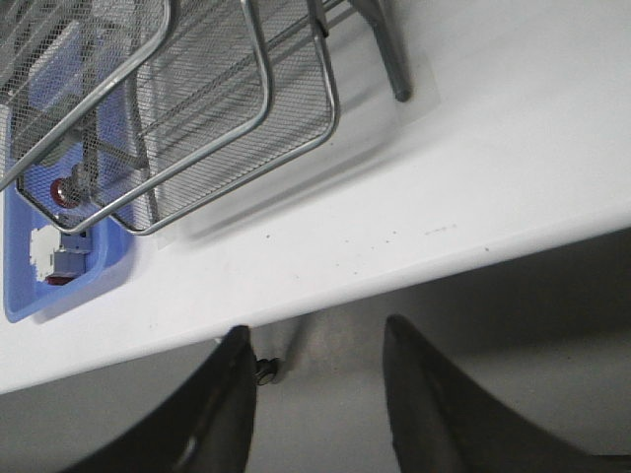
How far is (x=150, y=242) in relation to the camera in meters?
0.49

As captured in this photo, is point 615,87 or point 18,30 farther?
point 18,30

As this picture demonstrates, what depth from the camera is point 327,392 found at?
1.30 meters

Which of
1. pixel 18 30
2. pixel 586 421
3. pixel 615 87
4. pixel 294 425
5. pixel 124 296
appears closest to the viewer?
pixel 615 87

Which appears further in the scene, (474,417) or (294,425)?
(294,425)

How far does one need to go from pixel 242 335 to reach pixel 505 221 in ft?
0.69

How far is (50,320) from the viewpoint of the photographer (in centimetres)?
59.3

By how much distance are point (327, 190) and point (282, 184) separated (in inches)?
1.83

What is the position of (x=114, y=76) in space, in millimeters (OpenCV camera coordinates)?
(-99, -74, 245)

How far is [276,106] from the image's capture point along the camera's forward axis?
15.43 inches

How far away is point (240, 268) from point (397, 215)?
0.15 m

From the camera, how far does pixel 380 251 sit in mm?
322

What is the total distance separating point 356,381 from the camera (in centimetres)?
124.7

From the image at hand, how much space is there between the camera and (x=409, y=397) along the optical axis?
0.290 ft

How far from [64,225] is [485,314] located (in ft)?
2.93

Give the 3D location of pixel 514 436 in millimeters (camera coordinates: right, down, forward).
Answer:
(27, 28, 66)

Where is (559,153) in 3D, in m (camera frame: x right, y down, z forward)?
(0.132, -0.038, 0.262)

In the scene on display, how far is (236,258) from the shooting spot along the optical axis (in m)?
0.41

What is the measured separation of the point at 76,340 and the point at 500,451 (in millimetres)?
574

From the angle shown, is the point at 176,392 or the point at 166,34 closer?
the point at 176,392

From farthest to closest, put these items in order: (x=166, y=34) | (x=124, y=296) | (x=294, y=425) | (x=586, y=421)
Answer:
(x=294, y=425)
(x=586, y=421)
(x=124, y=296)
(x=166, y=34)

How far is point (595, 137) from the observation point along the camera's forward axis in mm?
252

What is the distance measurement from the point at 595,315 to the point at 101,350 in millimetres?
849
